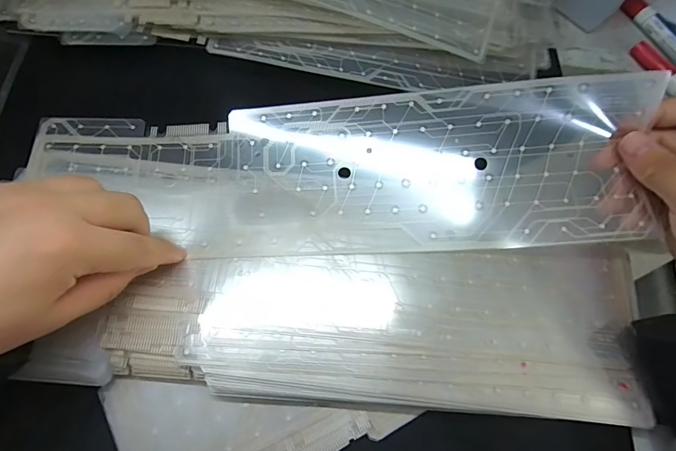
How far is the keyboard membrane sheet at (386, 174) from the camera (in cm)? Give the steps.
Edges: (27, 162), (649, 118)
Physical span ≈ 42.0 cm
Span in the image = √((649 − 27)² + (162 − 118)²) = 624 px
Focal length ≈ 390 px
Distance from the camera = focal length × physical span / span in the image = 390 × 42.0 / 624 = 26.2 cm
